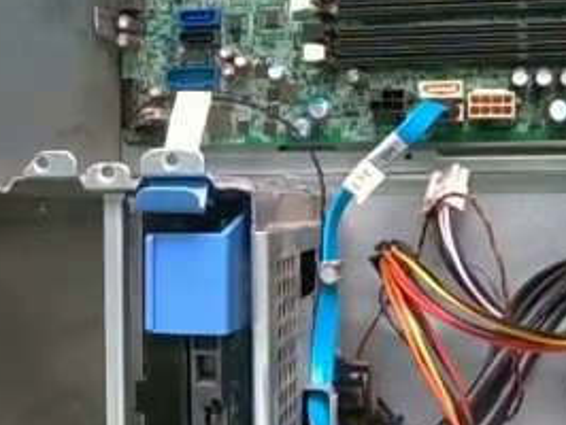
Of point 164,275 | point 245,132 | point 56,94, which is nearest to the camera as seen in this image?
point 164,275

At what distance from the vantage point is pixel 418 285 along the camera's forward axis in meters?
0.287

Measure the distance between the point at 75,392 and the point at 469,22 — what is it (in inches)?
8.44

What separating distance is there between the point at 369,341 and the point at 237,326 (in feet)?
0.482

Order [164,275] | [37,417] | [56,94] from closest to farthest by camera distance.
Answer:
[164,275] → [37,417] → [56,94]

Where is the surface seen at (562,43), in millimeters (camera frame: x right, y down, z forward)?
(110, -66, 323)

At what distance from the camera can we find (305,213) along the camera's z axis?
0.281 meters

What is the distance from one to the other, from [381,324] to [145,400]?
0.155 metres

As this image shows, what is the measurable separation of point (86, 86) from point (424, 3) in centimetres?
14.1

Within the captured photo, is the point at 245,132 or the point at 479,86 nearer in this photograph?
the point at 479,86

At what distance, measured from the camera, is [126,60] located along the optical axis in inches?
14.64

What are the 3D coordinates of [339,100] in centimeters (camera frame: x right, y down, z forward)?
(2.4, -4.7, 35.0)

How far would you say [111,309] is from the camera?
22.6cm

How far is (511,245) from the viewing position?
34.5 cm

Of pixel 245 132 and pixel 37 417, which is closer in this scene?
pixel 37 417

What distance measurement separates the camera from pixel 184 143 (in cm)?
29.9

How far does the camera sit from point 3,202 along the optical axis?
28.2 cm

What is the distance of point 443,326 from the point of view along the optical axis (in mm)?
352

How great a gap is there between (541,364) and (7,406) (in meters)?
0.209

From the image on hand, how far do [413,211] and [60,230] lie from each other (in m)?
0.142

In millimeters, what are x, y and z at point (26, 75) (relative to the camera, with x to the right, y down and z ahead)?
(-91, -49, 307)

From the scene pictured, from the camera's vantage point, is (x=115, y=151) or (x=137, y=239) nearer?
(x=137, y=239)

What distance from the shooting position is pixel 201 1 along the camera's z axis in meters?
0.363
